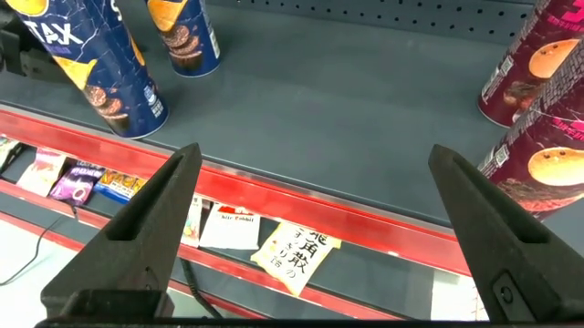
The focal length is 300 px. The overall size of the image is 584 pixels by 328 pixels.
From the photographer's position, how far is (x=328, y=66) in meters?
0.387

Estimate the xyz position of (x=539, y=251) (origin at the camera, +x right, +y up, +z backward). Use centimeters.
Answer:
(6.2, -2.1, -7.3)

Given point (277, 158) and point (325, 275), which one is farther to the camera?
point (325, 275)

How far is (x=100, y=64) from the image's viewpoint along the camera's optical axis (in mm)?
248

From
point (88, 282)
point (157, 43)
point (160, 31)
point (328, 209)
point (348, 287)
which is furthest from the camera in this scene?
point (348, 287)

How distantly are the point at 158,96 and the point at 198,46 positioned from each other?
82mm

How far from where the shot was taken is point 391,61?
1.280 feet

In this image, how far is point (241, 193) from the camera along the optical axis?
0.995ft

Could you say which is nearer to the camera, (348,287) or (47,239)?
(348,287)

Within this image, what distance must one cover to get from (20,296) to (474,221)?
1.554 metres

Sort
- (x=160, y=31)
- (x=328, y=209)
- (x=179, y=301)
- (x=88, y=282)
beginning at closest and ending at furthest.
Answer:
(x=88, y=282)
(x=328, y=209)
(x=160, y=31)
(x=179, y=301)

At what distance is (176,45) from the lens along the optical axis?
340mm

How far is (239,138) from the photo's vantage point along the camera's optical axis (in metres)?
0.318

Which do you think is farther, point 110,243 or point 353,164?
point 353,164

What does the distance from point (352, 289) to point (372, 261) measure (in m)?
0.076

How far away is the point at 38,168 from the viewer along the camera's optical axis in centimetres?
82.4

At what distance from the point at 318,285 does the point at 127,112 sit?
0.498 m

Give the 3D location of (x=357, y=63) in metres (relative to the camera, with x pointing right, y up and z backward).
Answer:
(0.089, 0.135, -0.390)

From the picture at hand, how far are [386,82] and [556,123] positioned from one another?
0.208 meters

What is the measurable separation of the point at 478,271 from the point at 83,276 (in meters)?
0.107

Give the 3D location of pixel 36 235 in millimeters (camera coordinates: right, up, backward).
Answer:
(-1039, -283, -1231)

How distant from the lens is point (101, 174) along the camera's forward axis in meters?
0.801

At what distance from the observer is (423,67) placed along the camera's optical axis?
1.247 ft
